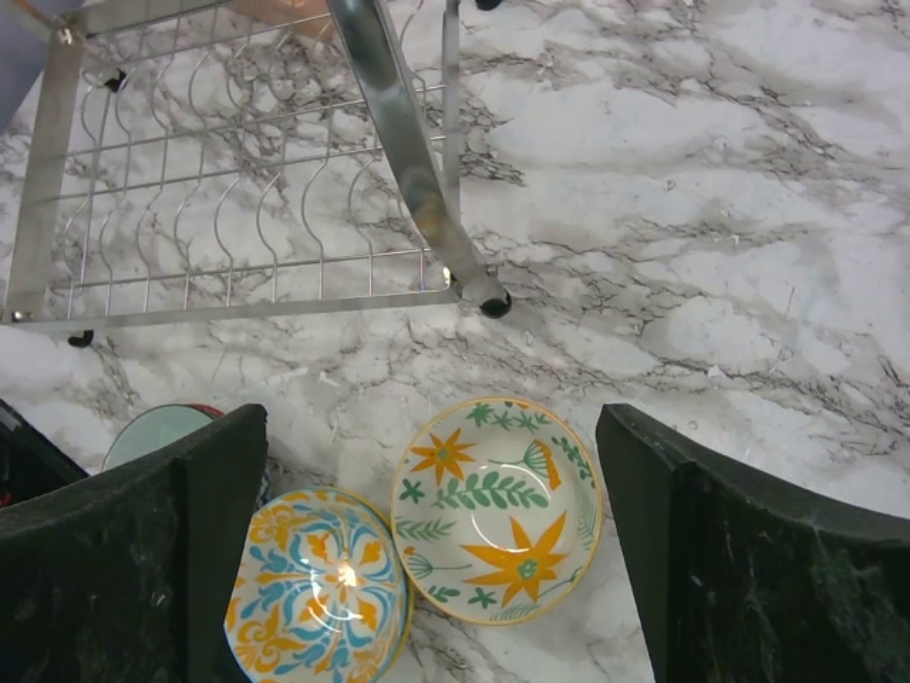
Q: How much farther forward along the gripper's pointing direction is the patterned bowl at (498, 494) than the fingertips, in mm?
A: About 71 millimeters.
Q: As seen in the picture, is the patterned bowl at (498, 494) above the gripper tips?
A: No.
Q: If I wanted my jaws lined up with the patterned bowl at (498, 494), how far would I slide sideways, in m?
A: 0.034 meters right.
